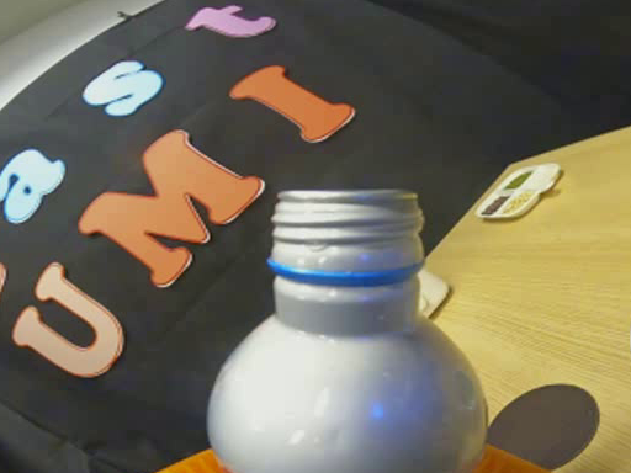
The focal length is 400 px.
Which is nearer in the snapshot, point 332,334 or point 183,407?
point 332,334

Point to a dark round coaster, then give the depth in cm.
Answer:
(546, 425), 18.1 cm

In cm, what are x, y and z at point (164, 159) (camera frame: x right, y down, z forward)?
(-27.5, -17.0, 69.9)

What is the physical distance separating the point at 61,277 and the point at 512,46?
1.053 m

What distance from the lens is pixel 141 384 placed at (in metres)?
0.689

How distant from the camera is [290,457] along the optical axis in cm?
6.9

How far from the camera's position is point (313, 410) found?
0.235 ft

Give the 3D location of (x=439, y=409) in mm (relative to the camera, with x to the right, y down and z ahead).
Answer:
(25, 40, 72)

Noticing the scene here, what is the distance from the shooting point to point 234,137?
0.703 meters

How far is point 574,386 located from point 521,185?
0.364 metres

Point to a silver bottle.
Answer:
(346, 393)

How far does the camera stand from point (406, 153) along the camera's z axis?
2.328ft

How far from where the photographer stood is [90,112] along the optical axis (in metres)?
0.693

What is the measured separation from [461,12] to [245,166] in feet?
1.915

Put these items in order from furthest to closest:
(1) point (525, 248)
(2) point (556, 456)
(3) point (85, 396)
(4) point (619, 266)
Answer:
(3) point (85, 396) > (1) point (525, 248) > (4) point (619, 266) > (2) point (556, 456)

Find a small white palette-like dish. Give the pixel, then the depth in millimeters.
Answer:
(519, 191), 476 millimeters

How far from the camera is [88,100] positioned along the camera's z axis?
2.270ft

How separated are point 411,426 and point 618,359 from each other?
0.191 meters

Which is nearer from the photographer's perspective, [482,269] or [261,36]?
[482,269]

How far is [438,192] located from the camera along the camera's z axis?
2.321 ft
